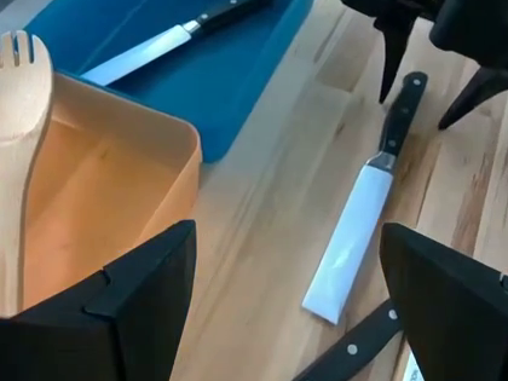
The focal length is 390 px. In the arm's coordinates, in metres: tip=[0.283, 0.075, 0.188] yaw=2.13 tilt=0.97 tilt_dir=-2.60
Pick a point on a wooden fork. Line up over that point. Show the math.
Wooden fork: pixel (10, 139)
Going straight down, the gripper lands at: (263, 366)
Gap right in the picture ≈ -0.175 m
Gap up in the picture ≈ 0.130 m
Picture right, in the arm's axes = (cos(yaw), sin(yaw)) = (cos(2.13), sin(2.13)) = (-0.531, 0.848)
Picture up, in the arm's axes = (-sin(yaw), cos(yaw)) = (-0.848, -0.531)
Move = gap right × picture right + gap up × picture up = -0.175 × (-0.531, 0.848) + 0.130 × (-0.848, -0.531) = (-0.017, -0.217) m
Goal = tip + move = (0.283, 0.075) + (-0.017, -0.217) = (0.266, -0.142) m
Length of the move = √((-0.017)² + (-0.217)²) = 0.218 m
Already lined up (within 0.02 m)? 0.218 ≥ 0.02, so no
